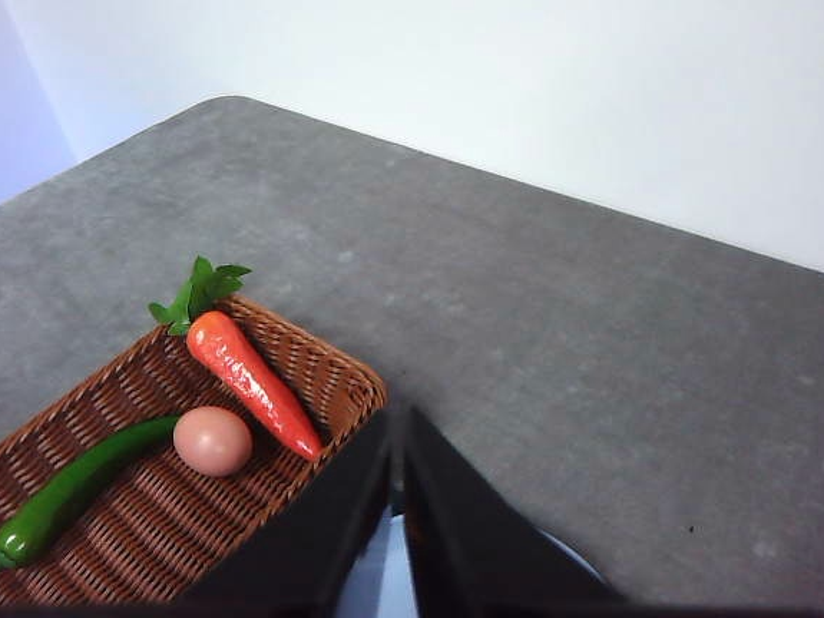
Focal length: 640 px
Does the pinkish egg measure wider than 5 inches across?
A: No B: Yes
A
Tell me how far it is between the green pepper near <25, 538> and the basket near <168, 521>.
A: 1.9 inches B: 3.3 inches C: 1.1 inches
B
From this vantage point, how far off is the basket?
A: 8.1 inches B: 16.8 inches C: 35.1 inches D: 3.9 inches
B
